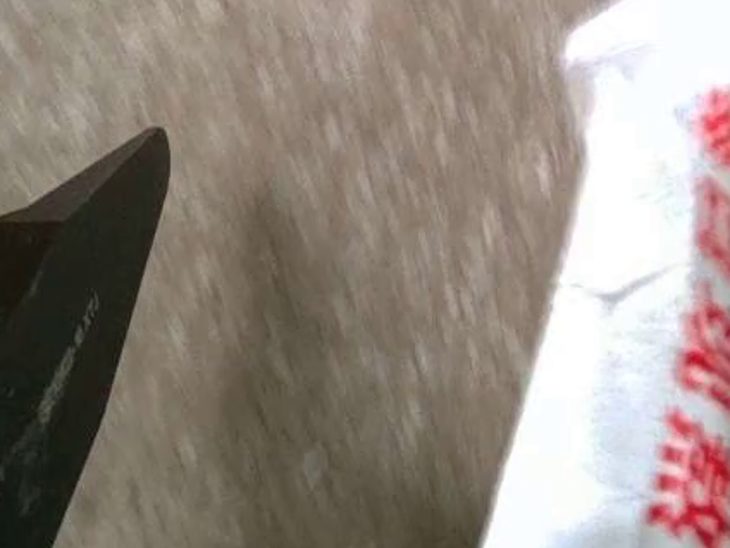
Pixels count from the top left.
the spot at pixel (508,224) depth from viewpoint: 5.5 in
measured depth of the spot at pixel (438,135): 5.7 in
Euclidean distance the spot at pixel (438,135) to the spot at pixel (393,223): 0.6 in
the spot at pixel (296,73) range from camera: 5.9 in
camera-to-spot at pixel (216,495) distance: 5.4 in
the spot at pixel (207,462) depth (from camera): 5.4 in
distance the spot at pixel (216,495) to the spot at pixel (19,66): 2.8 in
